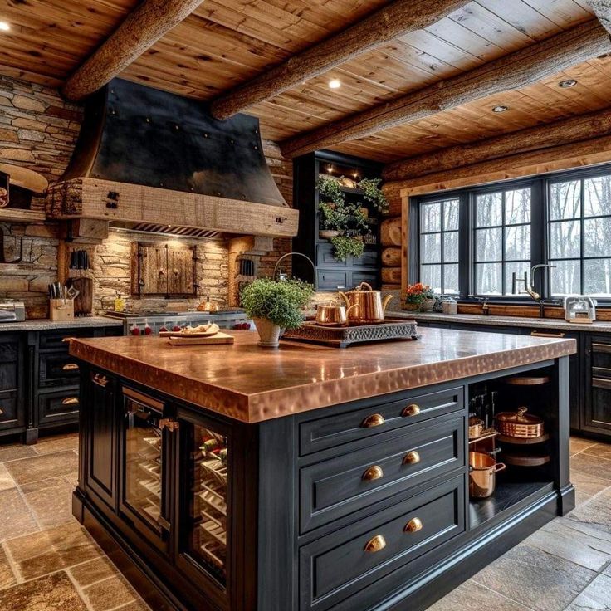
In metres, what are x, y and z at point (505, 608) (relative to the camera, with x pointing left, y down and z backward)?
(-0.76, 1.16, -1.87)

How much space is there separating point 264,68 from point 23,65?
1.96 metres

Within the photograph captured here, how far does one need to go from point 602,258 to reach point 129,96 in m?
4.69

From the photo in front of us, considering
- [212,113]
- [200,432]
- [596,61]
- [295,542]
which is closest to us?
[295,542]

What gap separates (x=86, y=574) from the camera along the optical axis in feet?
6.88

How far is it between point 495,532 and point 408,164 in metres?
4.98

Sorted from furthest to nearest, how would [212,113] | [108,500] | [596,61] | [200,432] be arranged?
[212,113], [596,61], [108,500], [200,432]

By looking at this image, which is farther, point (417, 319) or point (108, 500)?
point (417, 319)

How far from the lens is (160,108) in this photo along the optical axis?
4.51m

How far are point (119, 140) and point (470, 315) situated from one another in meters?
4.01

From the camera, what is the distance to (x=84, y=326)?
13.1 feet

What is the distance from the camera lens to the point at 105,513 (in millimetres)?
2279

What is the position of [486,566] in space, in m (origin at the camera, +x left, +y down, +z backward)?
(-0.80, 1.15, -2.15)

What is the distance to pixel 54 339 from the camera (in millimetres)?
3918

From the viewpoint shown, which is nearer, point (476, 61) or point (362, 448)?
point (362, 448)

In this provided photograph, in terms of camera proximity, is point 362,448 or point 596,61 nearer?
point 362,448

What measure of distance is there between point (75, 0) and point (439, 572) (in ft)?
12.1

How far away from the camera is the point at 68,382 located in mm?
4016

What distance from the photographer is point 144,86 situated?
14.5 ft

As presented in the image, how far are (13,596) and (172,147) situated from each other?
146 inches

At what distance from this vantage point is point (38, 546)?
2324mm

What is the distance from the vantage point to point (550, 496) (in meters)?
2.60

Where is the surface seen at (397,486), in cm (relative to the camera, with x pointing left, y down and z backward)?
(-34, 66, -179)
